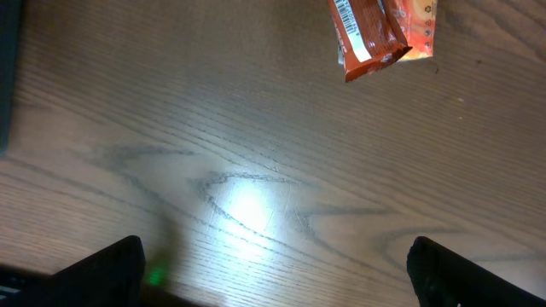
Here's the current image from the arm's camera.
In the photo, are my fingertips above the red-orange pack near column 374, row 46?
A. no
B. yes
A. no
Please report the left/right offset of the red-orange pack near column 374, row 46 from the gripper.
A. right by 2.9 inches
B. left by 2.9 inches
A. right by 2.9 inches
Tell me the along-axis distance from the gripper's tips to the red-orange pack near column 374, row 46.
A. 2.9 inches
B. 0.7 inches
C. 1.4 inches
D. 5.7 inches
D. 5.7 inches
